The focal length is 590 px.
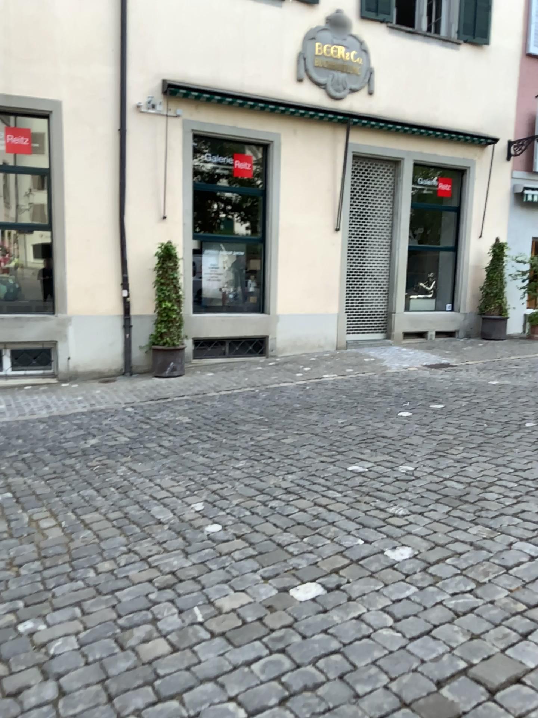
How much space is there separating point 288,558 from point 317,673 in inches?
36.1

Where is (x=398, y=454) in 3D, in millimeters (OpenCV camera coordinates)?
(1024, 780, 4750)

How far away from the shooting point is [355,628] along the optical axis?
93.5 inches

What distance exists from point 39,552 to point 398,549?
1.96 m

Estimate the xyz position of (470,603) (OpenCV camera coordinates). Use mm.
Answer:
(848, 1040, 2506)

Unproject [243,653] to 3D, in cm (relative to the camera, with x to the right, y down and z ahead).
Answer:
(-10, 113, 226)

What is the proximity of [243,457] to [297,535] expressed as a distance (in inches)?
66.9

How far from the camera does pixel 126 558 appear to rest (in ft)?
10.4

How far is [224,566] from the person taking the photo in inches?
118

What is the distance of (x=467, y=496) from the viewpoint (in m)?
3.75

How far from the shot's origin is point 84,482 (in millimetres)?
4527

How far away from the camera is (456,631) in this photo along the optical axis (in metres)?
2.32

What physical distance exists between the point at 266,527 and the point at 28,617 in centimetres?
135

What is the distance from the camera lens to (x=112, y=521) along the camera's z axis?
12.2ft

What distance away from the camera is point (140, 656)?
2285 millimetres

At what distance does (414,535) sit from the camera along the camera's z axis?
320cm
